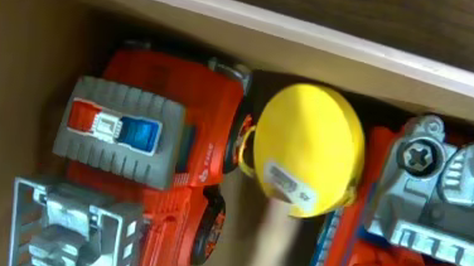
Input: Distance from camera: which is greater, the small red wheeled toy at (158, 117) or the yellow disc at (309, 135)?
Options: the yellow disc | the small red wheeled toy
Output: the yellow disc
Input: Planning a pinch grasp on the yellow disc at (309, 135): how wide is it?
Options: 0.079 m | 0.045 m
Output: 0.045 m
